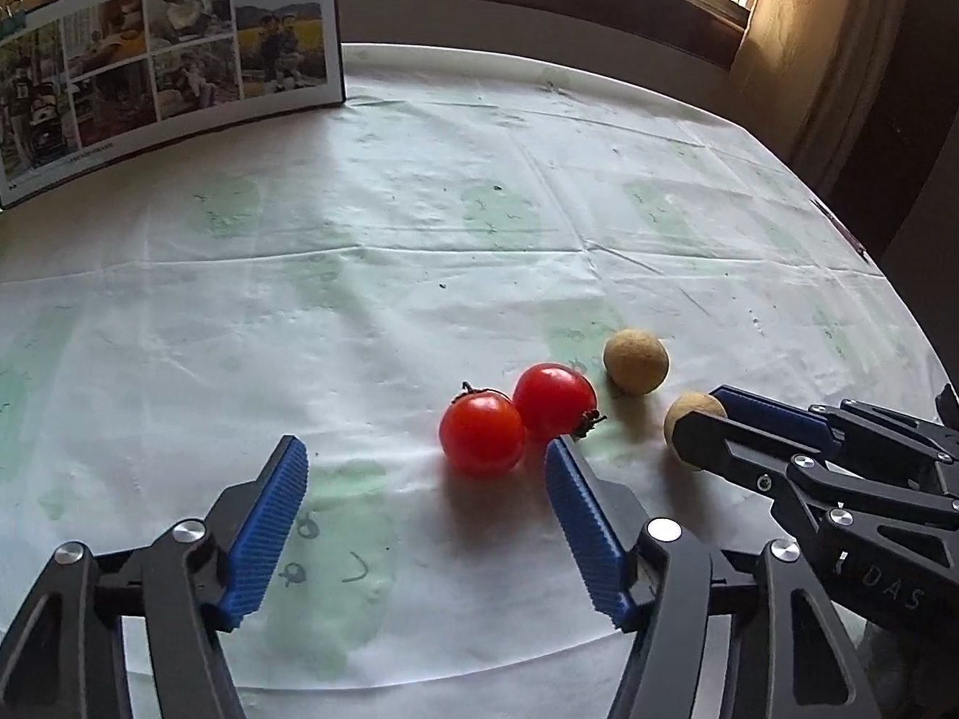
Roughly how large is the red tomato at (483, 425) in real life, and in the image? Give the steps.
Physical span ≈ 2.7 cm
Edges: (472, 475), (492, 390)
Span in the image = √((492 - 472)² + (475 - 390)²) = 87 px
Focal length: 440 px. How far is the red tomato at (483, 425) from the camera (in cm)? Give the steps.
Depth = focal length × physical span / span in the image = 440 × 2.7 / 87 = 13.7 cm
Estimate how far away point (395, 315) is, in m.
0.180
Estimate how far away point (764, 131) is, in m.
0.658
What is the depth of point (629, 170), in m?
0.300
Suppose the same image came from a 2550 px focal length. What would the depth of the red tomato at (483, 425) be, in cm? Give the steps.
Depth = focal length × physical span / span in the image = 2550 × 2.7 / 87 = 79.1 cm
